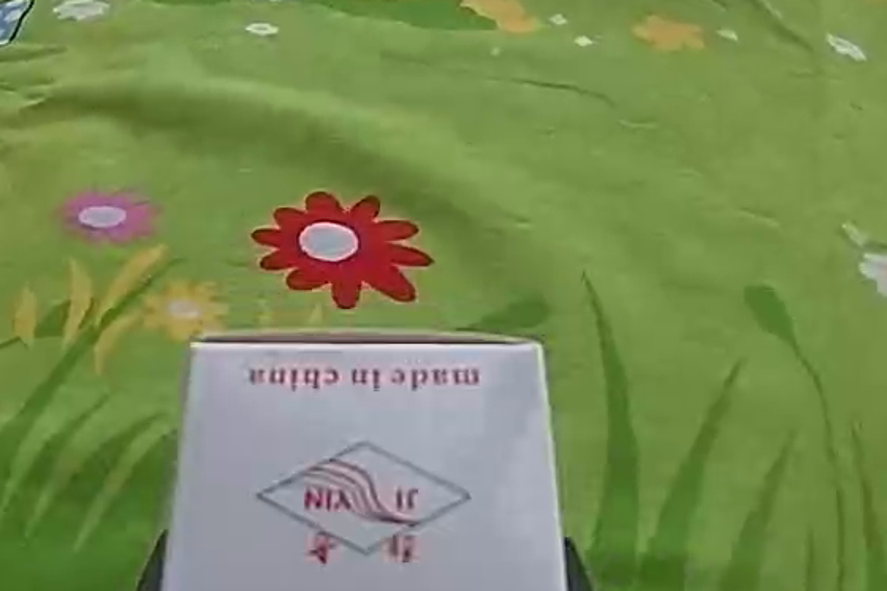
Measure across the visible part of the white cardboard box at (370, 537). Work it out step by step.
Actual size: about 3.9 cm
Edges: (171, 531), (562, 544)
Size in the image = sqrt((562 - 171)^2 + (544 - 531)^2) = 391 px
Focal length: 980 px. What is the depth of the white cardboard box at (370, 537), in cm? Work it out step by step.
Distance from the camera = focal length * actual size / size in the image = 980 * 3.9 / 391 = 9.8 cm
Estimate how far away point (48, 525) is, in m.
0.17
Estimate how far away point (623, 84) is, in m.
0.25
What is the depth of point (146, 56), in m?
0.28
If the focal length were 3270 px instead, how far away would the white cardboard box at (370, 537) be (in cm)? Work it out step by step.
Distance from the camera = focal length * actual size / size in the image = 3270 * 3.9 / 391 = 32.6 cm
